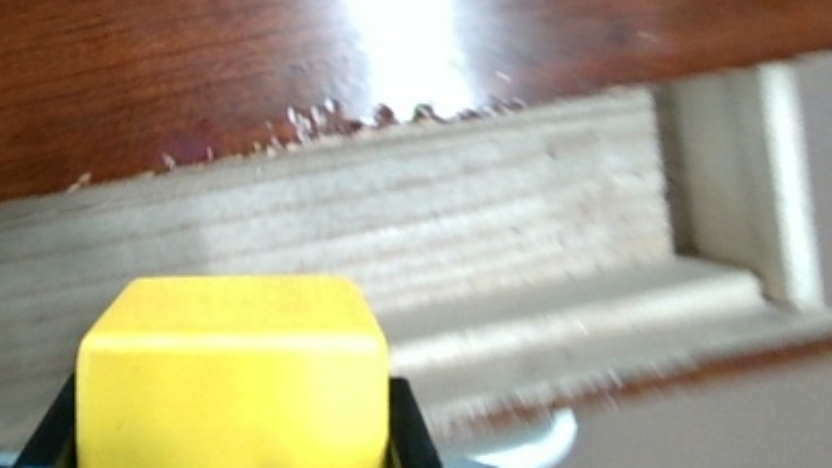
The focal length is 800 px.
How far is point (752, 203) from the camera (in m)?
0.29
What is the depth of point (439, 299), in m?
0.31
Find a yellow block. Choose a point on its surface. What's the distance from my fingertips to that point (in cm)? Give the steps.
Where the fingertips would meet: at (246, 419), depth ~ 16.4 cm
Yellow block: at (232, 392), depth ~ 13.0 cm
Ahead = object depth - fingertip depth = 13.0 - 16.4 = -3.4 cm
Right of the fingertips ~ 0.0 cm
Down from the fingertips ~ -1.7 cm
Distance = sqrt(ahead**2 + right**2 + down**2) = sqrt((-3.4)**2 + 0.0**2 + (-1.7)**2) = 3.8 cm
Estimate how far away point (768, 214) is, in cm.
28.0
